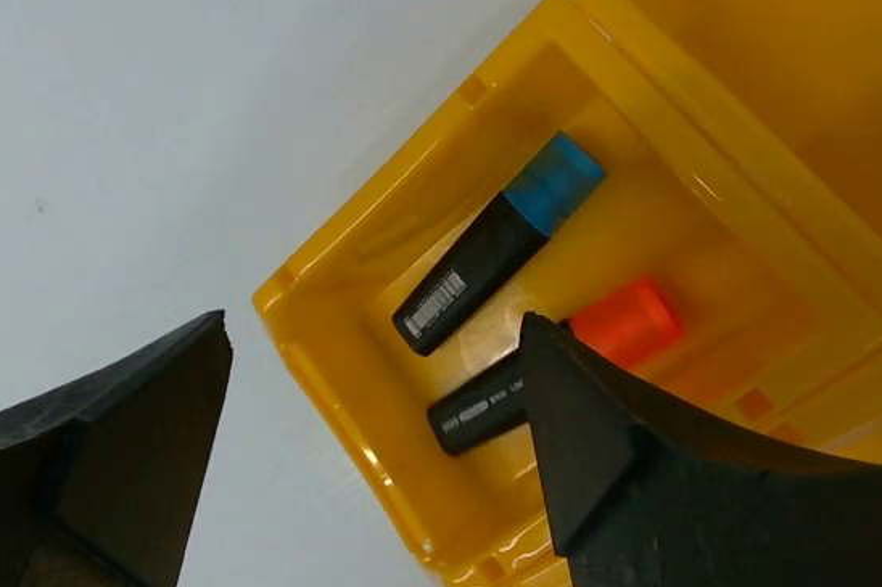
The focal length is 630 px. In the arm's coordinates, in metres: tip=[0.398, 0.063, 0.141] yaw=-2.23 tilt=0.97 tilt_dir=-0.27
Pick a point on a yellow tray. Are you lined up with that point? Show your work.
Yellow tray: at (774, 266)
Going straight down, the gripper lands at: (529, 295)
Gap right in the picture ≈ 0.083 m
Gap up in the picture ≈ 0.015 m
Picture right, in the arm's axes = (cos(yaw), sin(yaw)) = (cos(-2.23), sin(-2.23)) = (-0.612, -0.790)
Picture up, in the arm's axes = (-sin(yaw), cos(yaw)) = (0.790, -0.612)
Move = gap right · picture right + gap up · picture up = 0.083 · (-0.612, -0.790) + 0.015 · (0.790, -0.612) = (-0.039, -0.075) m
Target = tip + move = (0.398, 0.063) + (-0.039, -0.075) = (0.359, -0.012) m
Distance to move = √((-0.039)² + (-0.075)²) = 0.085 m
Lined up (within 0.02 m)? 0.085 ≥ 0.02, so no
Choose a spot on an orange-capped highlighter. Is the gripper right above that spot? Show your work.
Orange-capped highlighter: at (631, 325)
Going straight down, the gripper lands at: (529, 295)
Gap right in the picture ≈ 0.043 m
Gap up in the picture ≈ -0.006 m
Picture right, in the arm's axes = (cos(yaw), sin(yaw)) = (cos(-2.23), sin(-2.23)) = (-0.612, -0.790)
Picture up, in the arm's axes = (-sin(yaw), cos(yaw)) = (0.790, -0.612)
Move = gap right · picture right + gap up · picture up = 0.043 · (-0.612, -0.790) + (-0.006) · (0.790, -0.612) = (-0.031, -0.030) m
Target = tip + move = (0.398, 0.063) + (-0.031, -0.030) = (0.367, 0.033) m
Distance to move = √((-0.031)² + (-0.030)²) = 0.043 m
Lined up (within 0.02 m)? 0.043 ≥ 0.02, so no
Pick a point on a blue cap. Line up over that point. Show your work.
Blue cap: at (564, 174)
Going straight down, the gripper lands at: (529, 295)
Gap right in the picture ≈ 0.017 m
Gap up in the picture ≈ 0.046 m
Picture right, in the arm's axes = (cos(yaw), sin(yaw)) = (cos(-2.23), sin(-2.23)) = (-0.612, -0.790)
Picture up, in the arm's axes = (-sin(yaw), cos(yaw)) = (0.790, -0.612)
Move = gap right · picture right + gap up · picture up = 0.017 · (-0.612, -0.790) + 0.046 · (0.790, -0.612) = (0.026, -0.042) m
Target = tip + move = (0.398, 0.063) + (0.026, -0.042) = (0.424, 0.021) m
Distance to move = √(0.026² + (-0.042)²) = 0.049 m
Lined up already (within 0.02 m)? 0.049 ≥ 0.02, so no
